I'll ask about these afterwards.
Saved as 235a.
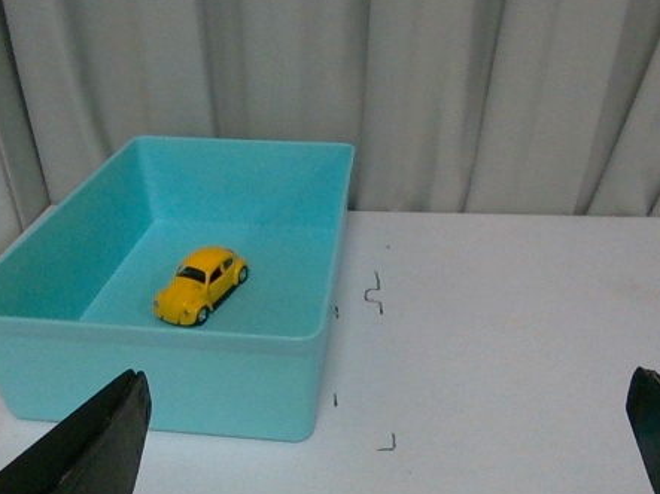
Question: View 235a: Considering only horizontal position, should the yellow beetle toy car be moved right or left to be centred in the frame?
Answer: right

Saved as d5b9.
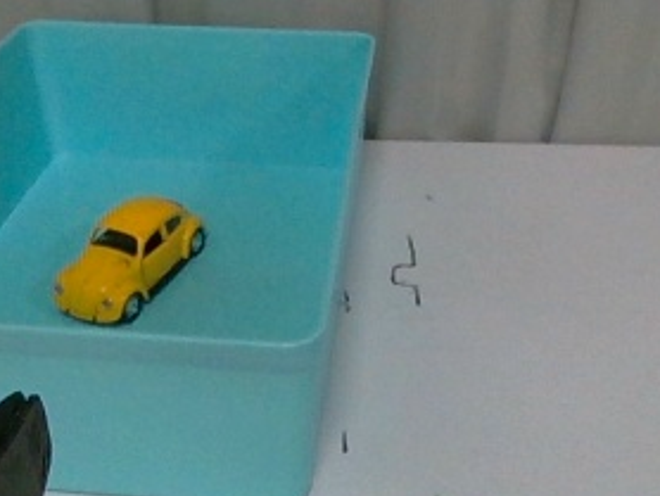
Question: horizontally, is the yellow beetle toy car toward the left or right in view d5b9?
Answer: left

